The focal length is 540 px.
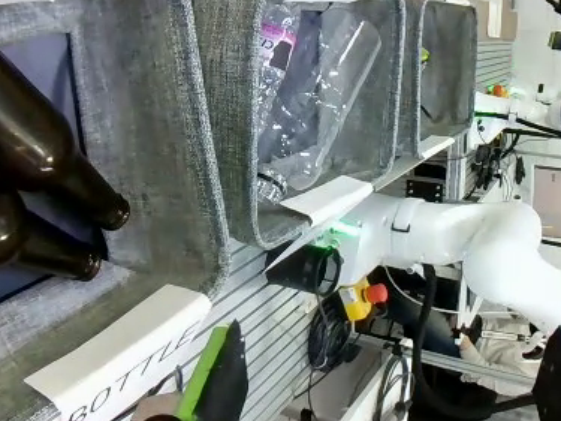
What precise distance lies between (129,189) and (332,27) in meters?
0.312

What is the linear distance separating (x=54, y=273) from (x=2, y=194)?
0.077 meters

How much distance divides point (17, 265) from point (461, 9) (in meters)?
0.742

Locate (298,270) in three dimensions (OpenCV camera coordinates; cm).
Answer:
(2.6, 9.1, 81.9)

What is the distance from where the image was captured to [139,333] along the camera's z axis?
0.313 meters

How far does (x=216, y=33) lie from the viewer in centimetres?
38.4

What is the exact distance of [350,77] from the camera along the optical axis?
61.1 centimetres

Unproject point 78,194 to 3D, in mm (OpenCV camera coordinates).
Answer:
(-132, -11, 337)

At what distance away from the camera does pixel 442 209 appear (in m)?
0.866

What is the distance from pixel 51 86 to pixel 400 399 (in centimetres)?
106.3

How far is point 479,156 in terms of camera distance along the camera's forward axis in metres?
1.767

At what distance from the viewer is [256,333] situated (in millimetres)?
785

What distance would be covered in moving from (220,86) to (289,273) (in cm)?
47.2

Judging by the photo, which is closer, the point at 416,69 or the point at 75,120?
the point at 75,120

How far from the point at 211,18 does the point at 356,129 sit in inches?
11.39

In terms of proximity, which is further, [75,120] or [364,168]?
[364,168]

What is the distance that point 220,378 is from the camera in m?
0.122

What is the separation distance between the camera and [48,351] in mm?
305

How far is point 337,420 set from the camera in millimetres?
972

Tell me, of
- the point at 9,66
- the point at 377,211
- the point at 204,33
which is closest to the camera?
the point at 9,66

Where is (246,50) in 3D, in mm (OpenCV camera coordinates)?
(-26, -112, 370)

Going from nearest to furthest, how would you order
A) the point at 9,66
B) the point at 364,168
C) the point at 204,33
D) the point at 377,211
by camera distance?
the point at 9,66 → the point at 204,33 → the point at 364,168 → the point at 377,211

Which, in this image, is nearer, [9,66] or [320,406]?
[9,66]
